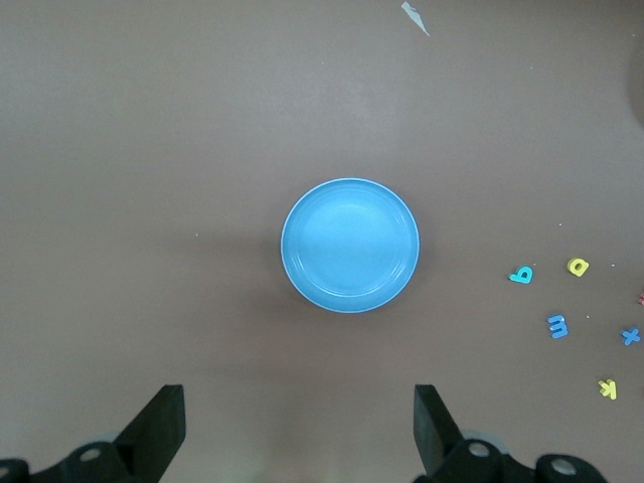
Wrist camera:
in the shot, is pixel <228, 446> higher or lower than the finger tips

Lower

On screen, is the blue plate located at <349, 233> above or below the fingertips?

Above

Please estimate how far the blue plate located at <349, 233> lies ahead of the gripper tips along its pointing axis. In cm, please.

41.0 cm

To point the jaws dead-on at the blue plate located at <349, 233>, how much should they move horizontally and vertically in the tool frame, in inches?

Right by 1.8 in; up by 1.7 in

